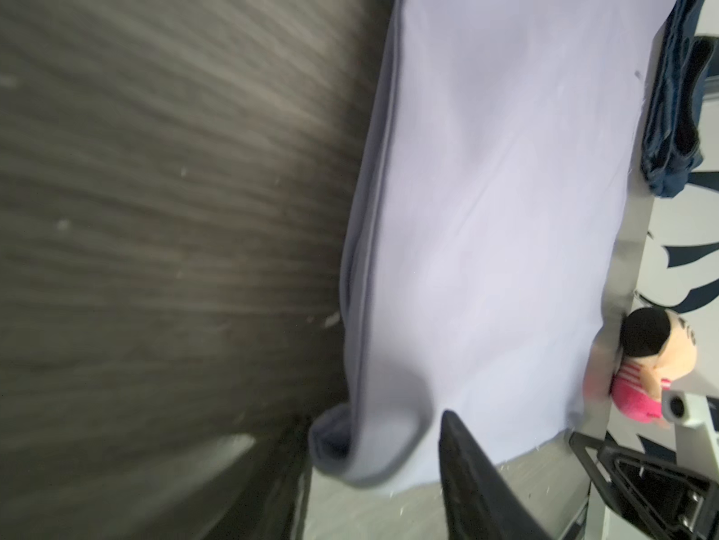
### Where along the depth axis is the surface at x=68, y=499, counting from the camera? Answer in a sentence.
The surface at x=68, y=499 is at a depth of 64 millimetres.

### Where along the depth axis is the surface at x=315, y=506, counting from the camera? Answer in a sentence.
From the look of it, the surface at x=315, y=506 is 108 millimetres from the camera.

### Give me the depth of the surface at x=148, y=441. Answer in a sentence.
The distance from the camera to the surface at x=148, y=441 is 71 millimetres.

